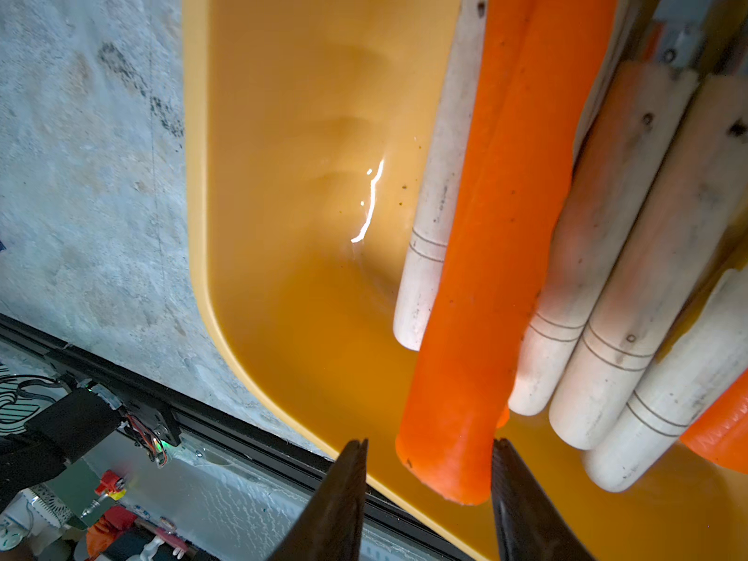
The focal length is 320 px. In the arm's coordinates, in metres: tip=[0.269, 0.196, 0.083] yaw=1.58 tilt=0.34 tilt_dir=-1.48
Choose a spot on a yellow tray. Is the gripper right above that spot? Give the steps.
Yellow tray: pixel (265, 219)
Spot straight below the gripper: (473, 315)
Offset right in the image ≈ -0.064 m
Offset up in the image ≈ 0.056 m
Image right, in the arm's axes = (cos(yaw), sin(yaw)) = (cos(1.58), sin(1.58)) = (-0.009, 1.000)
Image up, in the arm's axes = (-sin(yaw), cos(yaw)) = (-1.000, -0.009)
Move = offset right · image right + offset up · image up = -0.064 · (-0.009, 1.000) + 0.056 · (-1.000, -0.009) = (-0.055, -0.065) m
Target = tip + move = (0.269, 0.196) + (-0.055, -0.065) = (0.214, 0.131) m
Distance to move = √((-0.055)² + (-0.065)²) = 0.085 m
Lined up (within 0.02 m)? 0.085 ≥ 0.02, so no
